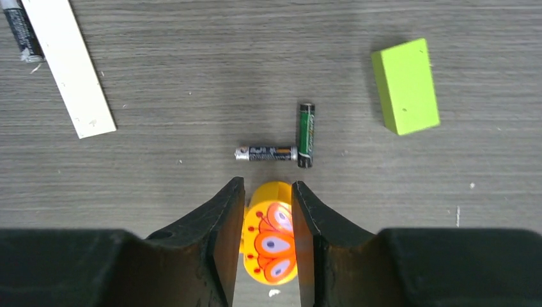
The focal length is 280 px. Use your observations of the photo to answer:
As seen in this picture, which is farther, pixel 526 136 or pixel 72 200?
pixel 72 200

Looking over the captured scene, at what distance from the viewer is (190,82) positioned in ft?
0.608

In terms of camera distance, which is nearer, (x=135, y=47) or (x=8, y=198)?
(x=135, y=47)

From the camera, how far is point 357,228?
0.272 ft

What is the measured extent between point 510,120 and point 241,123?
0.179m

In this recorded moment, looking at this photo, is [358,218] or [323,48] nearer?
[323,48]

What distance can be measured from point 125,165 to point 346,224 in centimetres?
17.8

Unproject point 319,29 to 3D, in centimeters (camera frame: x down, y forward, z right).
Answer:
(-7.8, 17.2, 2.9)

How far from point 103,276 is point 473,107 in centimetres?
21.6

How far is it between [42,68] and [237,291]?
0.220m

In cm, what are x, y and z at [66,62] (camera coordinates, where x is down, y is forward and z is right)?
(-6.2, 18.4, -13.9)

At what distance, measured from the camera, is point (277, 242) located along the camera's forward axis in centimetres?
17.7

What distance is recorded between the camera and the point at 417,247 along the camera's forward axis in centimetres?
3.4

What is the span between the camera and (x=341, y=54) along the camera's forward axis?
0.175 m

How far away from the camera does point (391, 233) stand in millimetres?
35

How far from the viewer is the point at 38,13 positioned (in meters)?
0.178

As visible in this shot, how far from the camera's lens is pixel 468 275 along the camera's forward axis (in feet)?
0.103
